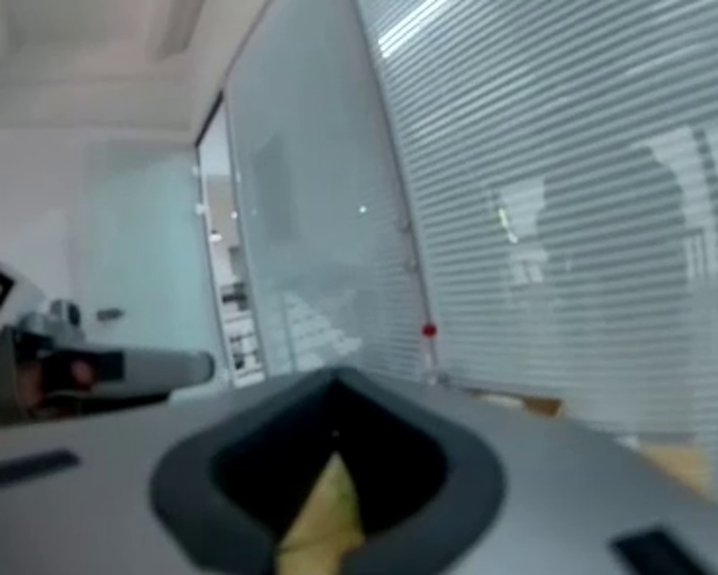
Q: In this image, which is closer: the point at 435,148 or the point at 532,218?
A: The point at 532,218
Q: Depth-wise, the point at 385,123 or the point at 330,148: which comes first?
A: The point at 385,123
Q: Which one's further back, the point at 391,45 or the point at 243,204?
A: The point at 243,204
Q: Say the depth of the point at 278,340.
A: Around 130.6 cm
